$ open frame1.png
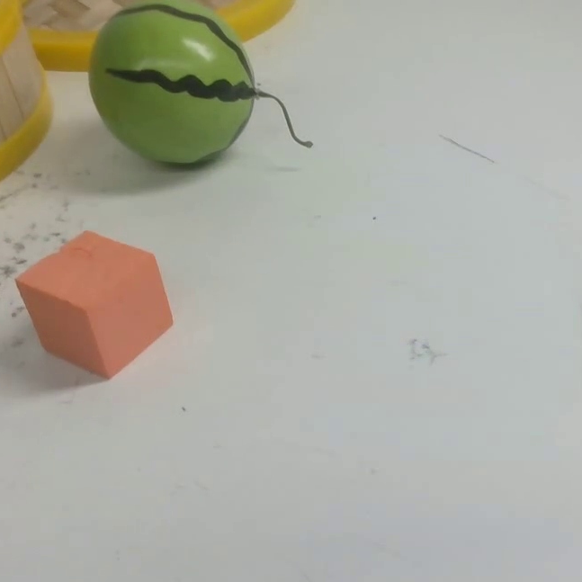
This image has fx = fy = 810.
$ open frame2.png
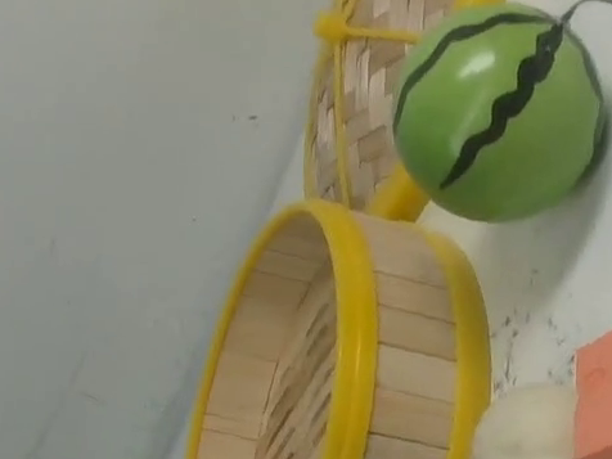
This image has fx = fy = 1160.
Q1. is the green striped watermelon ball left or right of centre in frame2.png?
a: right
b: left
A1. a

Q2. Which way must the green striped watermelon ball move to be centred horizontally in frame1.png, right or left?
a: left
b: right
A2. b

